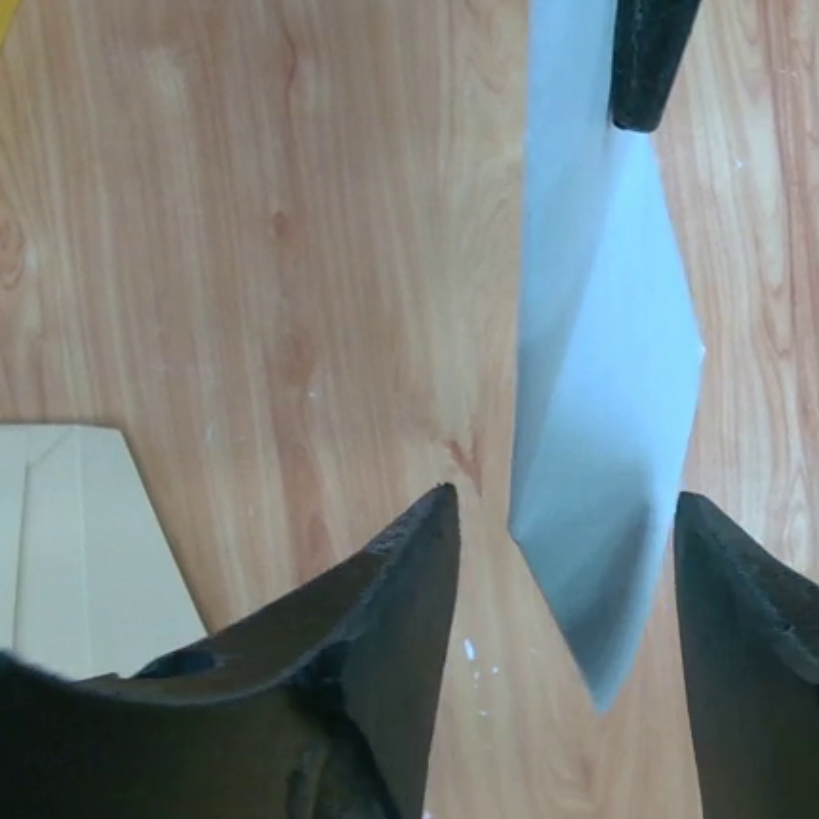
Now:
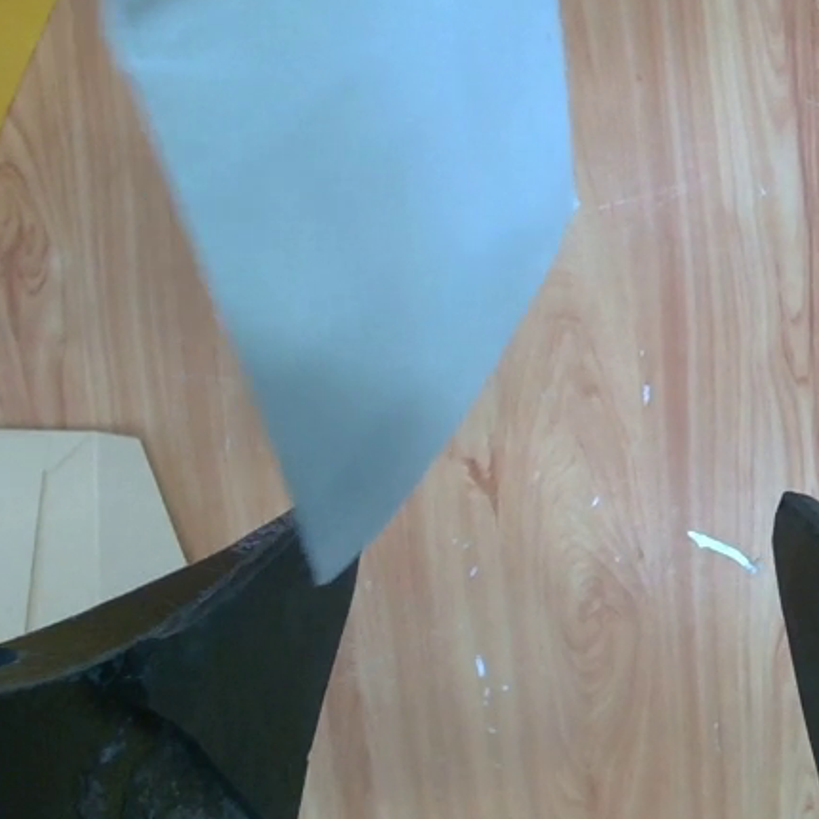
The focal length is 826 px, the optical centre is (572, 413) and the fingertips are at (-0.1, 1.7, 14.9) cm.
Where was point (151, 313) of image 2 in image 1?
[129, 305]
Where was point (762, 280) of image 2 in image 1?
[741, 254]
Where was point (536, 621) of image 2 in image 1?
[524, 603]
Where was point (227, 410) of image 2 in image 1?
[207, 400]
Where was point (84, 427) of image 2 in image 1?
[65, 420]
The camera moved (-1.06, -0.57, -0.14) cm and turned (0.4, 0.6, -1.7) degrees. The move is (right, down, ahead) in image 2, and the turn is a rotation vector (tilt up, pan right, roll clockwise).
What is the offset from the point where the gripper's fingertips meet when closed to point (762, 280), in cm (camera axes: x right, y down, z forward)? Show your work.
In image 1: (741, 254)
Lens distortion: small
Without the rotation = (741, 254) rotated by (-0.4, -0.6, 1.7) degrees = (736, 265)
Disparity in x = 736 - 762 = -26 px
Pixels from centre = 736 - 572 = 164 px
Depth = (focal length * move right - pixels from centre * move ahead) / disparity = (826 * (-1.06) - 164 * (-0.14)) / (-26) = (-875.56 - (-22.96)) / (-26) = -852.6 / (-26) = 32.8 cm
Right of the camera = (x - centre x) * depth / focal length = (762 - 572) * 32.8 / 826 = 7.5 cm
Down from the camera = (y - centre y) * depth / focal length = (280 - 413) * 32.8 / 826 = -5.3 cm
Offset = (right, down, depth) - fingertips = (7.5, -5.3, 32.8) - (-0.1, 1.7, 14.9) = (7.6, -7.0, 17.9) cm
Between the fingers? no
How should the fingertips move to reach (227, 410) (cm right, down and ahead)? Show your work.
In image 1: (207, 400)
Lens distortion: small
Without the rotation = (207, 400) rotated by (-0.4, -0.6, 1.7) degrees = (197, 395)
Disparity in x = 197 - 227 = -30 px
Pixels from centre = 197 - 572 = -375 px
Depth = (focal length * move right - pixels from centre * move ahead) / disparity = (826 * (-1.06) - (-375) * (-0.14)) / (-30) = (-875.56 - 52.5) / (-30) = -928.06 / (-30) = 30.9 cm
Right of the camera = (x - centre x) * depth / focal length = (227 - 572) * 30.9 / 826 = -12.9 cm
Down from the camera = (y - centre y) * depth / focal length = (410 - 413) * 30.9 / 826 = -0.1 cm
Offset = (right, down, depth) - fingertips = (-12.9, -0.1, 30.9) - (-0.1, 1.7, 14.9) = (-12.8, -1.8, 16.0) cm
Between the fingers? no
